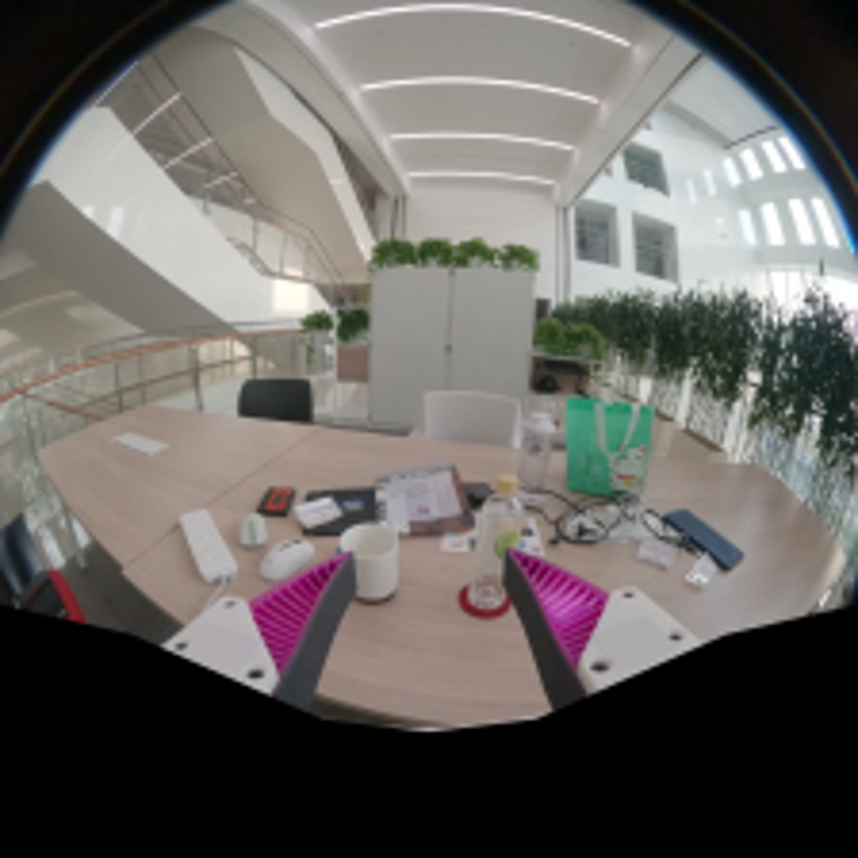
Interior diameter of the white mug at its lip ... 76 mm
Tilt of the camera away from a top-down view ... 72 deg
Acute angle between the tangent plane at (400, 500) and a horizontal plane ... 9 deg
